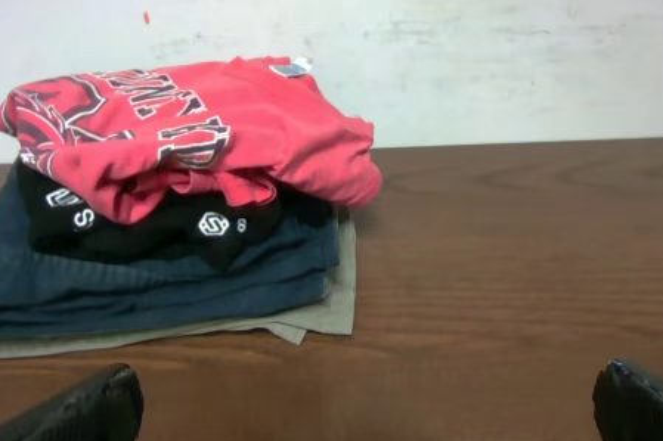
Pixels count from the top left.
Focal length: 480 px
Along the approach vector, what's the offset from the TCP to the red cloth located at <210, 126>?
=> Around 23.4cm.
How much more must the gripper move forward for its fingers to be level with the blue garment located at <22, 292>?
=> Around 16.4cm.
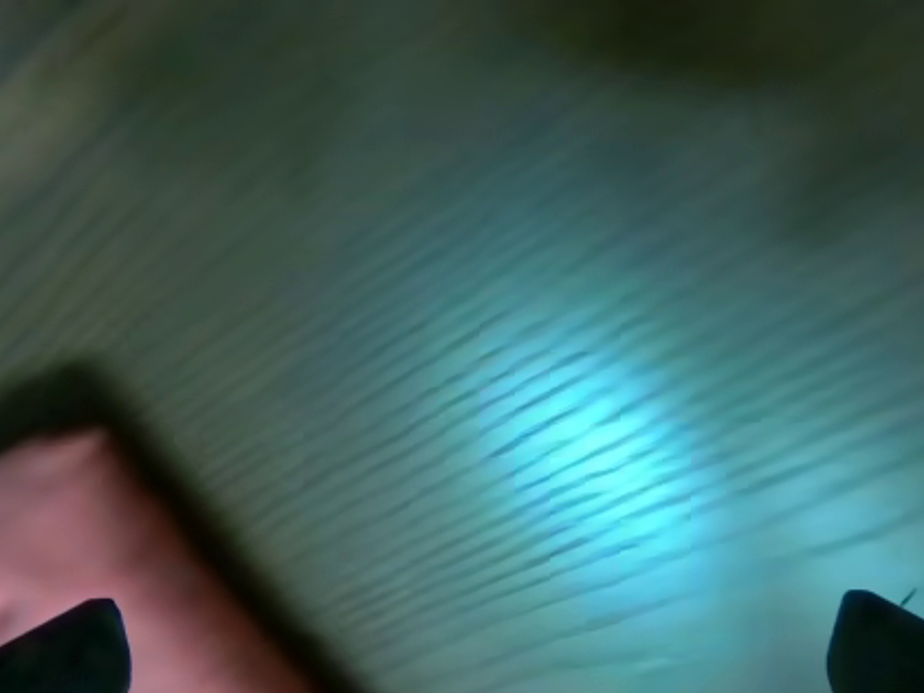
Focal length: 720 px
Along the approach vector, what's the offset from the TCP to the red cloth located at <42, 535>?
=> Around 7.9cm.
